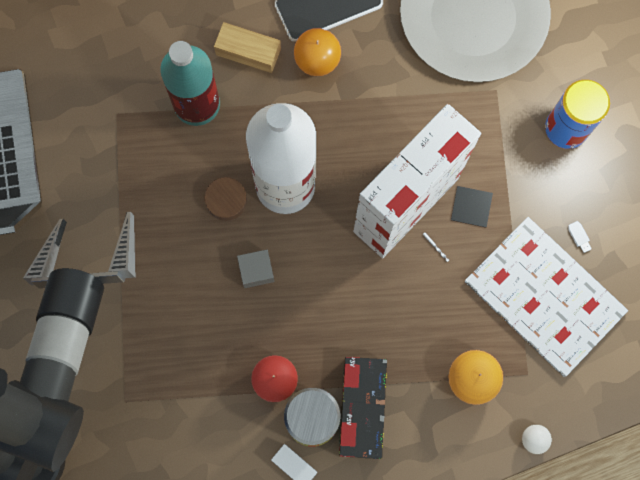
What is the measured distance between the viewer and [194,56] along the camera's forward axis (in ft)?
4.672

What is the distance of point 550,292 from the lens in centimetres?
152.7

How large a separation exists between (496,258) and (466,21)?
14.62 inches

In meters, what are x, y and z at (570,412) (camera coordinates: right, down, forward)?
(0.354, 0.244, 1.503)

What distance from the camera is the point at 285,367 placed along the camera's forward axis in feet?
4.784

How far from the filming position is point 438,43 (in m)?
1.613

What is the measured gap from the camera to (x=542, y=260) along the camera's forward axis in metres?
1.537

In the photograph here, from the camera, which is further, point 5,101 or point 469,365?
point 5,101

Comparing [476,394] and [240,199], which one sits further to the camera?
[240,199]

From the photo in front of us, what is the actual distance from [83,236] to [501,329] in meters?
0.620

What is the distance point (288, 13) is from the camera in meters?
1.619

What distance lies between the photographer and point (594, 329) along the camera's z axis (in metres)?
1.516

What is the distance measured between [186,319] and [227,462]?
210 mm

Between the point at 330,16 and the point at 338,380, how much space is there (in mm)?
550

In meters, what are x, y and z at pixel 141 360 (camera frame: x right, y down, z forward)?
(-0.254, 0.171, 1.512)

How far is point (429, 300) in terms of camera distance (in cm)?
153.4
